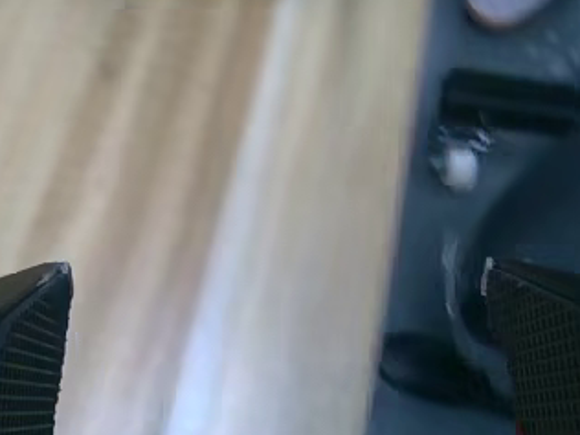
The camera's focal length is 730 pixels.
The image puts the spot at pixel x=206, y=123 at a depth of 24.1 cm.
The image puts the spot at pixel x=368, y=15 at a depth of 26.6 cm.
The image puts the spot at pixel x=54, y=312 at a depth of 9.4 cm.
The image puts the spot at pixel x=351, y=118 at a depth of 24.7 cm.
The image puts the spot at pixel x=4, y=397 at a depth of 7.1 cm.
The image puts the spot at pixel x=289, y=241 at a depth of 22.7 cm.
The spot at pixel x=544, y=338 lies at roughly 9.1 cm from the camera.
